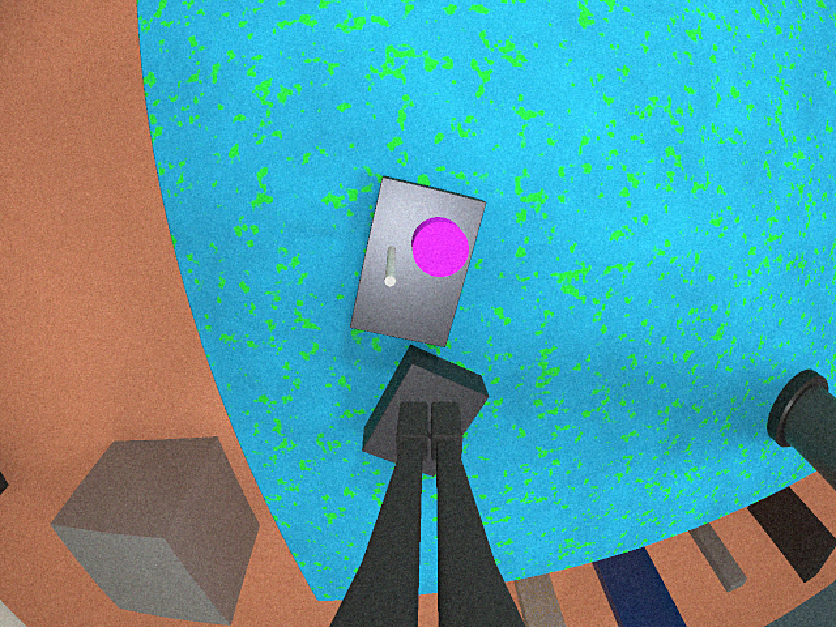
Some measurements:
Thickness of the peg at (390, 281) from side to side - 0.5 cm
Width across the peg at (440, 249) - 3.1 cm
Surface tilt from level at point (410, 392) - 0 degrees
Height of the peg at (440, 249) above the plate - 1.8 cm
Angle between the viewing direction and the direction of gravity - 21 degrees
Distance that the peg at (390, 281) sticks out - 6.5 cm
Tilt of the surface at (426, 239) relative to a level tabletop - 1 degree
